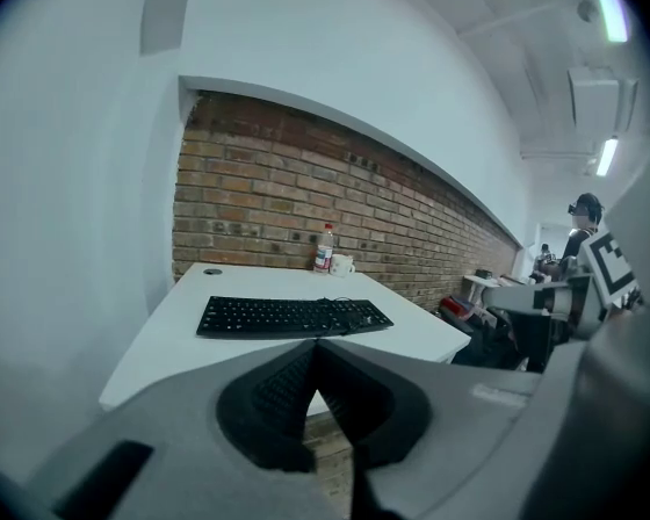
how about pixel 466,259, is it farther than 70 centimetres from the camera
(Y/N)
Y.
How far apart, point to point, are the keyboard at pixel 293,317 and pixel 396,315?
32.3 centimetres.
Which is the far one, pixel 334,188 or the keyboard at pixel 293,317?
Pixel 334,188.
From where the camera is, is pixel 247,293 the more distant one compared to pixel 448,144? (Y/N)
N.
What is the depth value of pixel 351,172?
76.4 centimetres.
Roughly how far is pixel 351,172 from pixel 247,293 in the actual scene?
67.7 centimetres.
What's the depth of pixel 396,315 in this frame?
50.7 centimetres.
